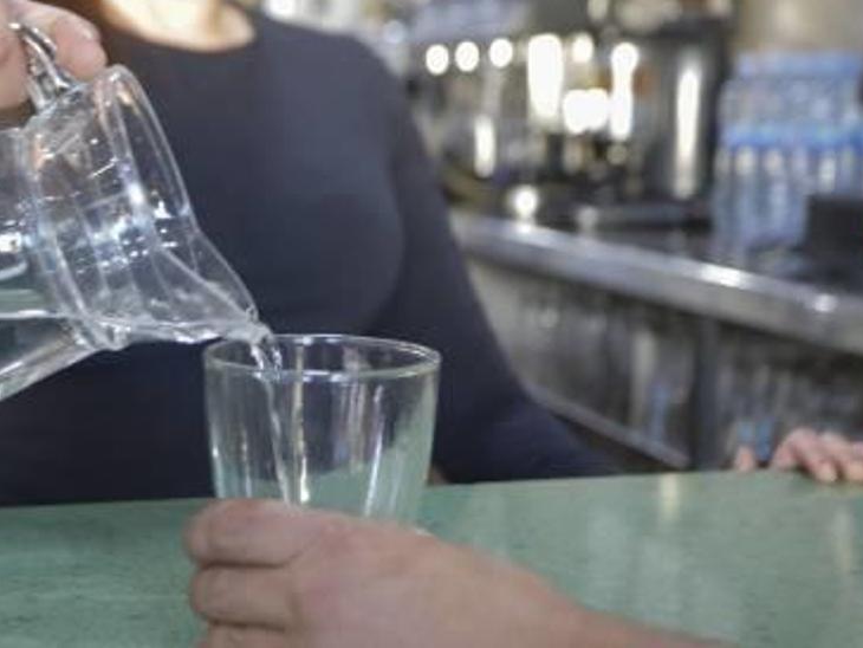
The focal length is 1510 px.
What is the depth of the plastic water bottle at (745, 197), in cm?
256.6
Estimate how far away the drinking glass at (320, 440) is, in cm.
50.1
